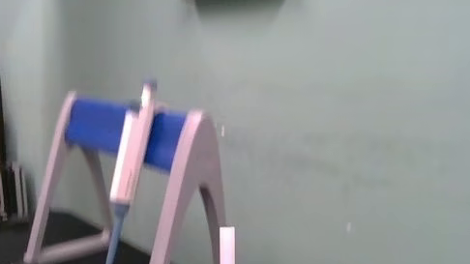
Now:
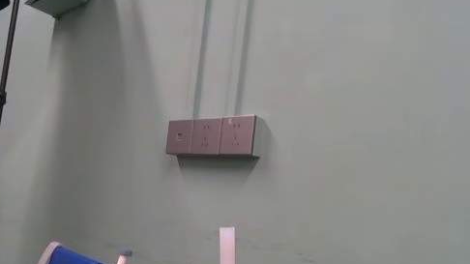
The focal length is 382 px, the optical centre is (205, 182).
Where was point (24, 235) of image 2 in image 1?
[45, 114]
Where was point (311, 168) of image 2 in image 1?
out of view
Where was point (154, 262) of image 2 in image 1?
hidden
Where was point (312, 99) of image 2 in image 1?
out of view
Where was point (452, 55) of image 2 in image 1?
out of view
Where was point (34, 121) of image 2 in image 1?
out of view
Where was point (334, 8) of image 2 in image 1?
out of view
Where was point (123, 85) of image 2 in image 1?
out of view
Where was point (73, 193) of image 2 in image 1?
[86, 63]
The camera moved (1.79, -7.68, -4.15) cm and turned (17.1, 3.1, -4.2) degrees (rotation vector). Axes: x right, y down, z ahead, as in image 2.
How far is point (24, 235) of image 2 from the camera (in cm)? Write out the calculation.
In image 1: (45, 114)
Lens distortion: small
Corrected for the turn = (45, 114) rotated by (-17.1, -3.1, 4.2) degrees = (24, 216)
Parallax in y = 216 - 235 = -19 px
Pixels from centre = 216 - 182 = 34 px
Depth = (focal length * move down - pixels from centre * move ahead) / parallax = (382 * (-7.68) - 34 * (-4.15)) / (-19) = (-2933.76 - (-141.1)) / (-19) = -2792.66 / (-19) = 147.0 cm
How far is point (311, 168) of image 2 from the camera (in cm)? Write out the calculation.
In image 1: out of view, so can't triangulate
Depth ≈ 74.8 cm
